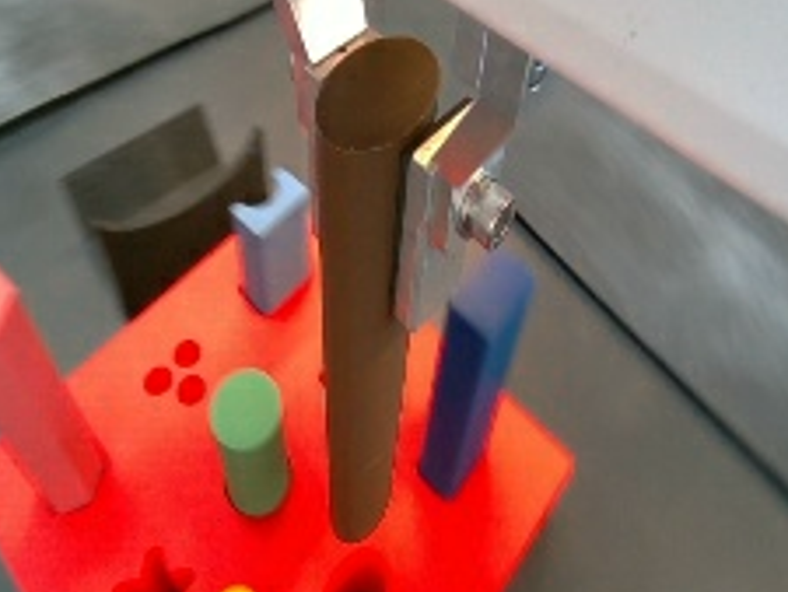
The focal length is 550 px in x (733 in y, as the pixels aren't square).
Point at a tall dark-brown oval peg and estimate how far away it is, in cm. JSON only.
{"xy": [365, 299], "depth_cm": 14.4}
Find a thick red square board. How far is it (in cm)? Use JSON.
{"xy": [488, 544], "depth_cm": 26.8}
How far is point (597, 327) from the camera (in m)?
0.39
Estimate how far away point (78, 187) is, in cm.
41.2
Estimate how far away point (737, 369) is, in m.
0.35
